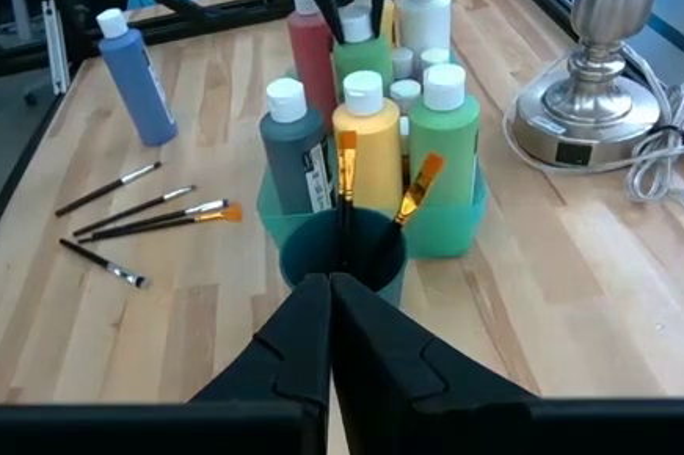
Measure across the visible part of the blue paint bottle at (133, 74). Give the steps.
Physical span ≈ 16.6 cm
Opposite edges: (107, 10), (161, 144)
Span in pixels = √((161 - 107)² + (144 - 10)²) = 144 px
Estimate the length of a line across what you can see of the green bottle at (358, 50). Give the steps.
Physical span ≈ 5.0 cm
Opposite edges: (333, 51), (389, 49)
Span in pixels = √((389 - 333)² + (51 - 49)²) = 56 px
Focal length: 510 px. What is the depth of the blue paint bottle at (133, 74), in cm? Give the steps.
Distance from the camera = focal length · physical span / span in pixels = 510 · 16.6 / 144 = 58.8 cm
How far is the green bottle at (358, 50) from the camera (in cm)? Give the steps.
Distance from the camera = focal length · physical span / span in pixels = 510 · 5.0 / 56 = 45.5 cm
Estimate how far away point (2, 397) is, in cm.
41.9
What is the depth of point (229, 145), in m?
0.618
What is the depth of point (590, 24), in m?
0.430
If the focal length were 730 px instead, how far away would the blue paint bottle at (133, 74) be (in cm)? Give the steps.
Distance from the camera = focal length · physical span / span in pixels = 730 · 16.6 / 144 = 84.2 cm
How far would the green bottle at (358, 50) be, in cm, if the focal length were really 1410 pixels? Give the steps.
Distance from the camera = focal length · physical span / span in pixels = 1410 · 5.0 / 56 = 125.9 cm
